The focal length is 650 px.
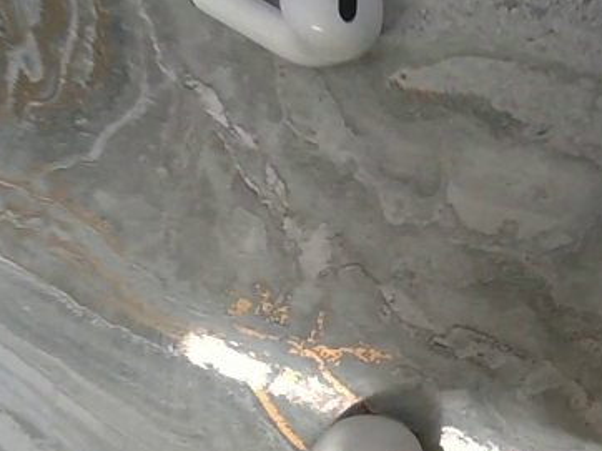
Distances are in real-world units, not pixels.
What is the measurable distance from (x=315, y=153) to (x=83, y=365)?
73mm

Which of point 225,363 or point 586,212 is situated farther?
point 225,363

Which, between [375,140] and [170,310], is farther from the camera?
[170,310]

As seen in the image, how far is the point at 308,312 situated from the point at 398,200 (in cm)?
2.7

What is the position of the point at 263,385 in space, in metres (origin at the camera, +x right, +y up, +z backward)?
(-0.007, -0.031, -0.127)

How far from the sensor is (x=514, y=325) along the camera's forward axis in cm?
10.3

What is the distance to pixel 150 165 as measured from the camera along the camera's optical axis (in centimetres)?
12.9

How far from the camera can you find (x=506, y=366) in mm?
105

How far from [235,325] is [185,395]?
0.069 ft

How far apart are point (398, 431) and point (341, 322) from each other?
2.2 cm

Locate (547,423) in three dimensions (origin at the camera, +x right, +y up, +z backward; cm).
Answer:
(4.2, -3.3, -10.3)

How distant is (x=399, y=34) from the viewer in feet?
0.34

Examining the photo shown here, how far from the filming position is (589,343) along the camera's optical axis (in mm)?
98

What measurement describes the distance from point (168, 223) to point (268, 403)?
40 millimetres

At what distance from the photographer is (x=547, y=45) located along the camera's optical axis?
9.4cm

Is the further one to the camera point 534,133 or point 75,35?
point 75,35

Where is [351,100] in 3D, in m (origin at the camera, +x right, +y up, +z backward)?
(0.009, 0.020, -0.109)

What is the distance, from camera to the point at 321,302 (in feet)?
0.39

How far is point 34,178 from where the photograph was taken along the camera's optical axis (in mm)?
142

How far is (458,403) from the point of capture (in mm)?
110

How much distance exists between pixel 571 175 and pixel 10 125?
11.0 centimetres
